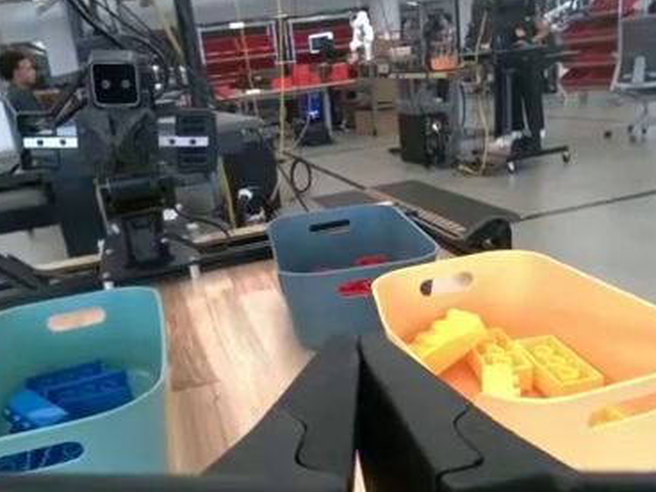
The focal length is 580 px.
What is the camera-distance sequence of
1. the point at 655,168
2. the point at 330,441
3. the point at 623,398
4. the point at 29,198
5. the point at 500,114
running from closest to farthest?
the point at 330,441 → the point at 623,398 → the point at 29,198 → the point at 655,168 → the point at 500,114

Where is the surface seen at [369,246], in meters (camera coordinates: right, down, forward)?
(0.047, 0.001, 0.665)

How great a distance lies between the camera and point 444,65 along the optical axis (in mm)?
4815

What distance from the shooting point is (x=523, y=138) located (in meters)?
4.786

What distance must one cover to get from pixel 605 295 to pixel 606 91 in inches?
222.73

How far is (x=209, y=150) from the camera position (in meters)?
0.589

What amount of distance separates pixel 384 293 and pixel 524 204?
3.459m

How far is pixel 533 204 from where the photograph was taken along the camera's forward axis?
3709 mm

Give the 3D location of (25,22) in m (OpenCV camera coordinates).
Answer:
(-2.285, -1.690, 4.281)

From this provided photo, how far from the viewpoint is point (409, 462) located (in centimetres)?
7.0

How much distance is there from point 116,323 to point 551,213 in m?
3.395

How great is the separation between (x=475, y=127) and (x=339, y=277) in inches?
187.63

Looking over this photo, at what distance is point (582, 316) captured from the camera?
43.9 cm

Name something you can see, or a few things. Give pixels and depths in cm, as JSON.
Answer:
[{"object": "blue blocks", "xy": [70, 389], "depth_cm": 41.9}]

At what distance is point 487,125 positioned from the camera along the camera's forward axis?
4.811 m

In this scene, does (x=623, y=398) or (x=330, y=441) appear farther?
(x=623, y=398)

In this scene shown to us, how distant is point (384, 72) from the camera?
16.152 feet

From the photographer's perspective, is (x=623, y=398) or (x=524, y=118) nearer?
(x=623, y=398)
